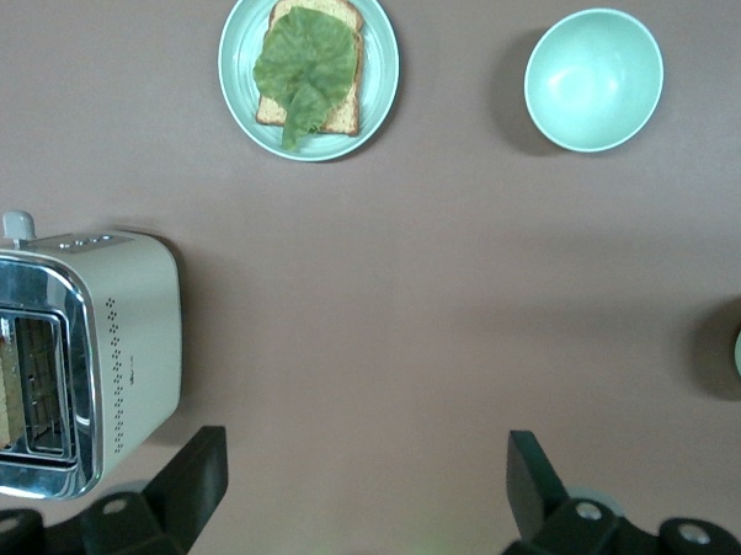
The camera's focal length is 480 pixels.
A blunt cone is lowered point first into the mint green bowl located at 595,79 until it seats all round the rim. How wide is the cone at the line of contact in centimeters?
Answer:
roughly 12.6 cm
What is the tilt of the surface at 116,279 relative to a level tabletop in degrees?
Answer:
roughly 89°
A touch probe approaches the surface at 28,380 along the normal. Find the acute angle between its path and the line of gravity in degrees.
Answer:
roughly 45°
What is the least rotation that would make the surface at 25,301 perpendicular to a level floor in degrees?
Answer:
roughly 86°
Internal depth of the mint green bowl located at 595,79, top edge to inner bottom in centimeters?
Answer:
roughly 3.8 cm
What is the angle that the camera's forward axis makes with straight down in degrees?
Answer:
roughly 14°
